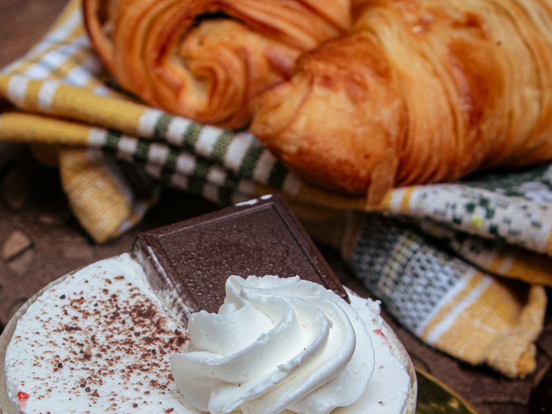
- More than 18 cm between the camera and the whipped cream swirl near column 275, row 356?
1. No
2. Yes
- 2.
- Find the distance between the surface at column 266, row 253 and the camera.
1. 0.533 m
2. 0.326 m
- 2.
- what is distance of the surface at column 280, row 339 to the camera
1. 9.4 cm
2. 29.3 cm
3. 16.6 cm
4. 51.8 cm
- 2.
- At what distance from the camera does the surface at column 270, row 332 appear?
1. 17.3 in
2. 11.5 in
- 2.
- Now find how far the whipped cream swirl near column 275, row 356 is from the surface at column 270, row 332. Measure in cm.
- 0.5 cm.
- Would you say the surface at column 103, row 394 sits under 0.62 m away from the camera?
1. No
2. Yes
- 2.
